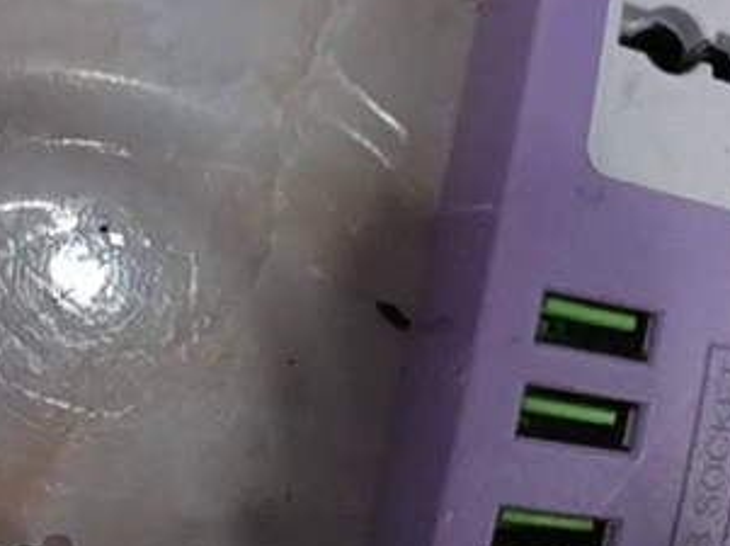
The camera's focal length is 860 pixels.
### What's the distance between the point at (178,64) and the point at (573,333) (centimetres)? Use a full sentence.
The distance of the point at (178,64) from the point at (573,333) is about 6 centimeters.

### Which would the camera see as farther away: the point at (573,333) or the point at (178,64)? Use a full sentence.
In this photo, of the point at (573,333) and the point at (178,64), the more distant one is the point at (178,64).

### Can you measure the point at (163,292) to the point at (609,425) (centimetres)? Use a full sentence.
The point at (163,292) and the point at (609,425) are 6 centimeters apart.

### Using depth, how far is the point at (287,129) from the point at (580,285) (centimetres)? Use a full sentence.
The real-world distance between the point at (287,129) and the point at (580,285) is approximately 5 centimeters.

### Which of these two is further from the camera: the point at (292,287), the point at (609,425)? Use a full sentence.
As for the point at (292,287) and the point at (609,425), the farther away is the point at (292,287).

